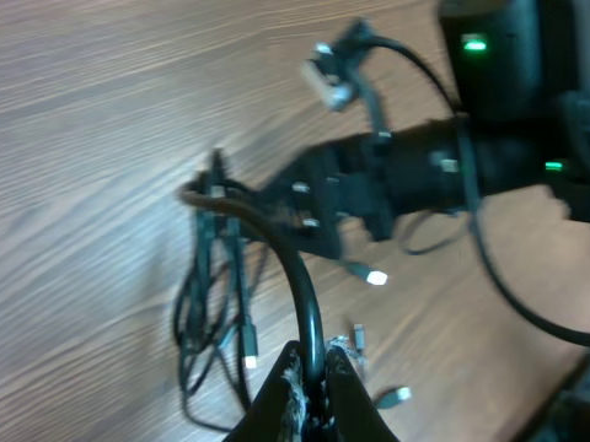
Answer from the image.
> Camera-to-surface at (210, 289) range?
Its depth is about 15.4 inches.
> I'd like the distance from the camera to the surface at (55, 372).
Around 13.5 inches.
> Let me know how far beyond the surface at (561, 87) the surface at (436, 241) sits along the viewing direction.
Close to 12.7 inches.
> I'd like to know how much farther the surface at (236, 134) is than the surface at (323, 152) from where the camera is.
That's about 8.5 inches.
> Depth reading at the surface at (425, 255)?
19.5 inches or so.
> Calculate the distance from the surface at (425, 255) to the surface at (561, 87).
My estimate is 13.0 inches.
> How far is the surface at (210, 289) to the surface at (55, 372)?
Best guess: 5.6 inches.
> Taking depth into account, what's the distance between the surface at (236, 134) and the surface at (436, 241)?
Close to 11.1 inches.
